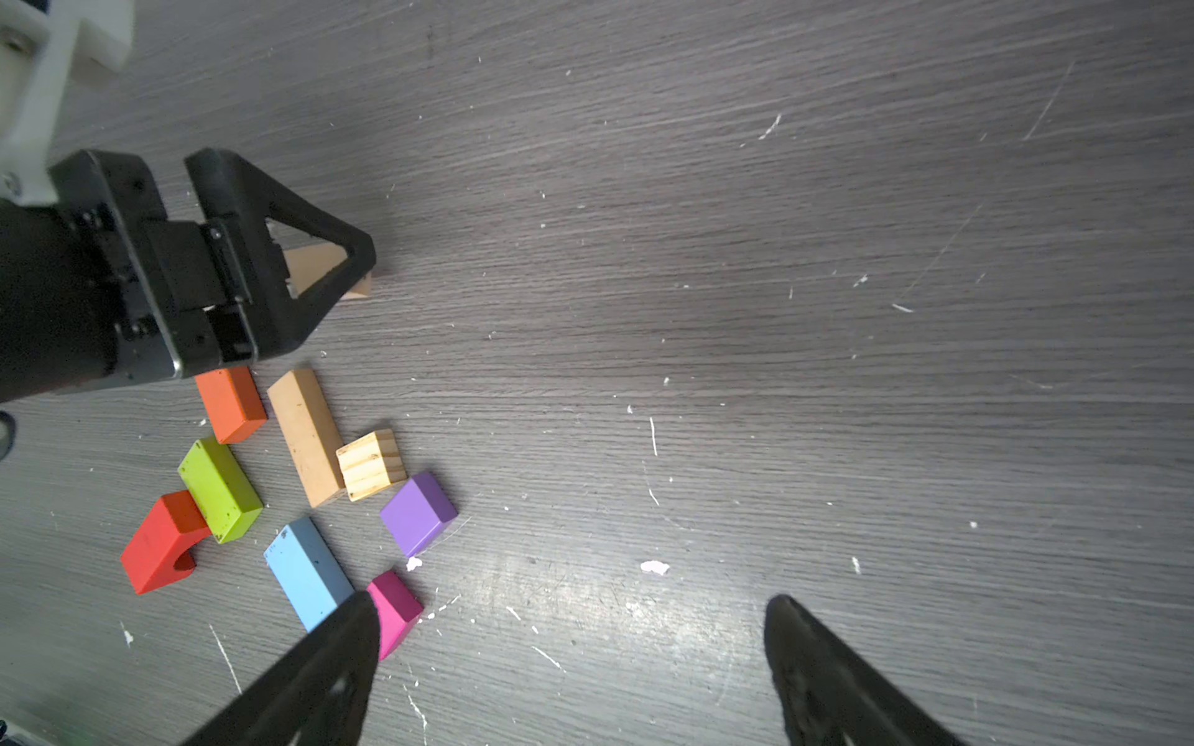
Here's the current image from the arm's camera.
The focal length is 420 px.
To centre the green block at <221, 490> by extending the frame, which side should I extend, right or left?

left

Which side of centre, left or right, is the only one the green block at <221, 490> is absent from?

right

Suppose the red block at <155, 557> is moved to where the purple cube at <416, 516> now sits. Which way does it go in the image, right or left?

right

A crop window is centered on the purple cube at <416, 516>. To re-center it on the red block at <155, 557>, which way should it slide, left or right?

left

